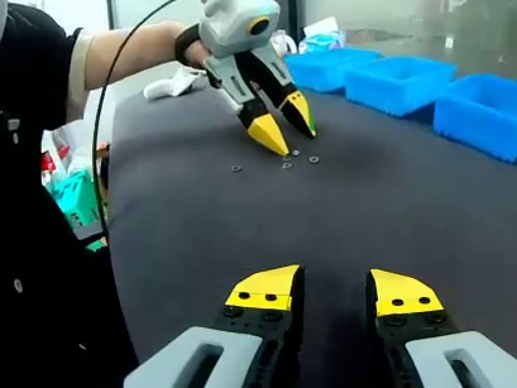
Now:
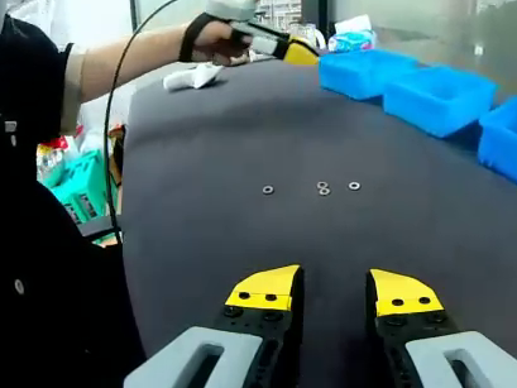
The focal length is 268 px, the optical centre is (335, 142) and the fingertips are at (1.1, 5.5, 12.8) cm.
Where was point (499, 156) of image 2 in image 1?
[455, 125]
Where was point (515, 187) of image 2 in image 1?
[471, 152]
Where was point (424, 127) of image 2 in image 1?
[383, 108]
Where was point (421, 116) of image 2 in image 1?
[381, 99]
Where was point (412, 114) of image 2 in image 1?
[372, 98]
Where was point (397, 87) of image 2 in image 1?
[356, 75]
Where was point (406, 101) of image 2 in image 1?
[366, 87]
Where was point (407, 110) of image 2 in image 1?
[368, 95]
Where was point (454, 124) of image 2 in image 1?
[412, 102]
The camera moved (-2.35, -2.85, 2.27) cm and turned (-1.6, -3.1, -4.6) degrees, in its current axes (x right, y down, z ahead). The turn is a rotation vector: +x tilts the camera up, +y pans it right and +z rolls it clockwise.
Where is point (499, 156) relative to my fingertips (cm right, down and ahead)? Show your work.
Same point in image 1: (455, 125)
Lens distortion: too large to triangulate
Estimated depth ≈ 24.6 cm
Right of the camera ≈ 17.4 cm
Down from the camera ≈ 1.4 cm
From the fingertips = (right, down, depth) − fingertips = (17.4, 1.4, 24.6) − (1.1, 5.5, 12.8) = (16.3, -4.1, 11.8) cm
Would the fingertips close on that exact spot? no
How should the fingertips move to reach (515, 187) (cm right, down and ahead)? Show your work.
Same point in image 1: (471, 152)
Lens distortion: too large to triangulate
Estimated depth ≈ 23.0 cm
Right of the camera ≈ 18.6 cm
Down from the camera ≈ 4.7 cm
From the fingertips = (right, down, depth) − fingertips = (18.6, 4.7, 23.0) − (1.1, 5.5, 12.8) = (17.5, -0.8, 10.2) cm
Would the fingertips close on that exact spot? no
